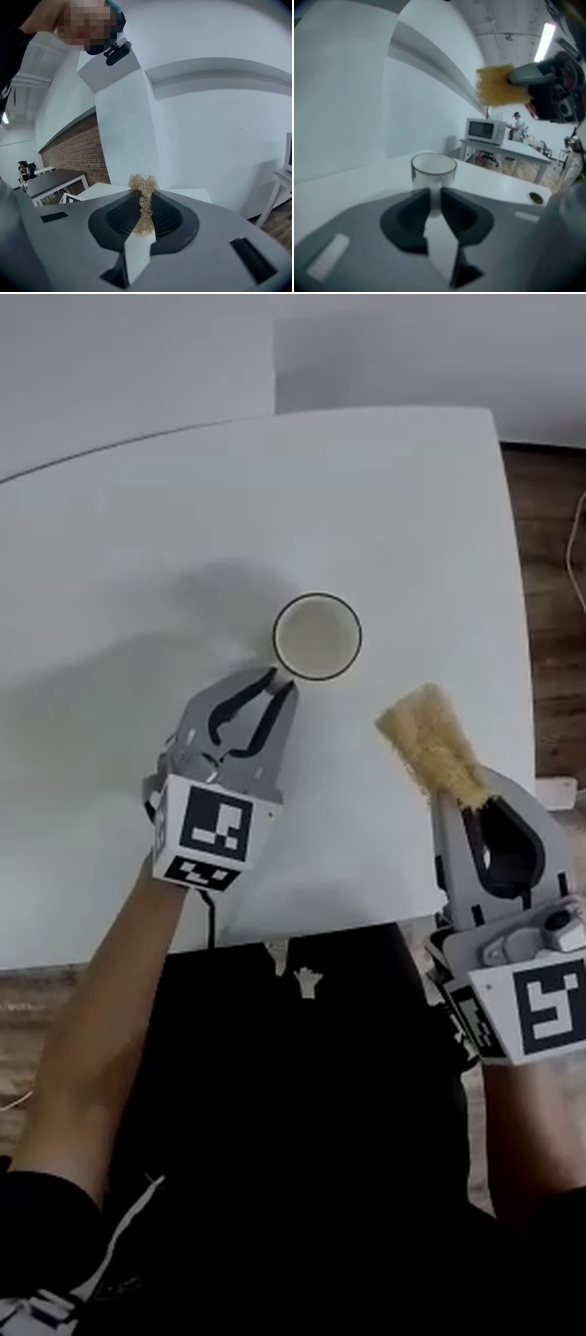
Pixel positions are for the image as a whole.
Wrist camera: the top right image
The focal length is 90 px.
<question>Quick one: depth of the microwave seen at (484, 130)? Reply in plain English.</question>
<answer>Approximately 0.857 metres.</answer>
<question>Estimate the true distance between the microwave seen at (484, 130) and the spot at (369, 158). Reply in plain English.</question>
<answer>Close to 0.970 metres.</answer>
<question>I'd like the distance from the camera to the spot at (481, 82). Reply in plain English.</question>
<answer>Its depth is about 0.102 metres.</answer>
